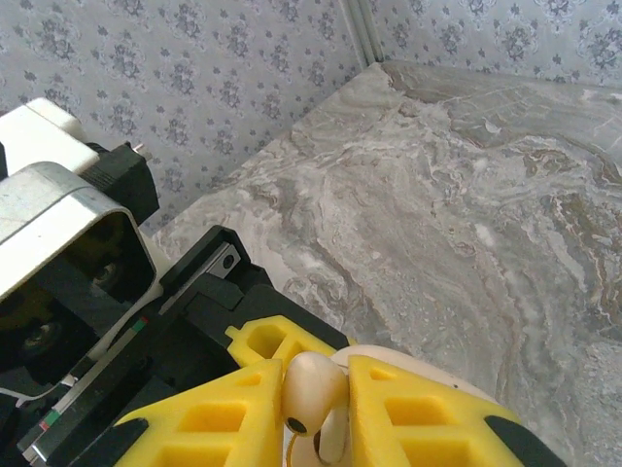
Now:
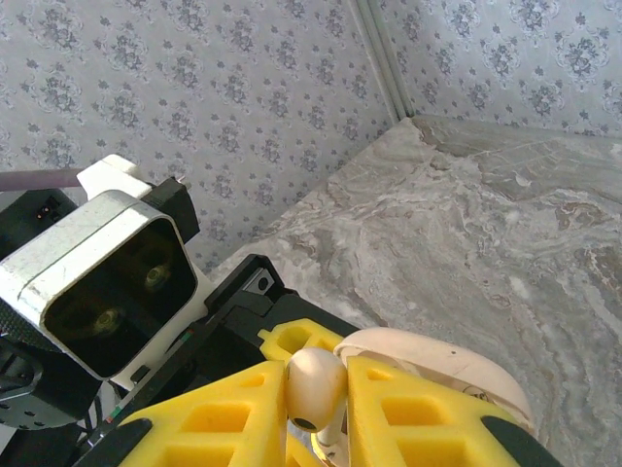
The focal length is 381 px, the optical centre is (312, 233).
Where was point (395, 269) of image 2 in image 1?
[359, 219]
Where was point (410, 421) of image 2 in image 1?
on the gripper
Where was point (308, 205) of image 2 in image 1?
[270, 154]
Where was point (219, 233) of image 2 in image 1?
[175, 183]
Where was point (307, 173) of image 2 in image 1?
[270, 120]
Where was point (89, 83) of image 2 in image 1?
[8, 1]
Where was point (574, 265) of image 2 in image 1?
[540, 212]
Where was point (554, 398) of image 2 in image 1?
[514, 343]
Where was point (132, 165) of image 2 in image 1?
moved
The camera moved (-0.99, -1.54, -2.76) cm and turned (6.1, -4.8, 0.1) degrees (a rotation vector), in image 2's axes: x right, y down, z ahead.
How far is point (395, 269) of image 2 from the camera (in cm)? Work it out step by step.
Same point in image 1: (359, 219)
Lens distortion: small
Corrected for the turn = (359, 219) rotated by (-6.1, 4.8, -0.1) degrees = (392, 260)
Shift in y = 260 - 269 = -9 px, too small to triangulate
Depth ≈ 49.5 cm
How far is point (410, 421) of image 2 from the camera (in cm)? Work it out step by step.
Same point in image 1: it moves with the camera, so can't triangulate
Depth ≈ 7.3 cm
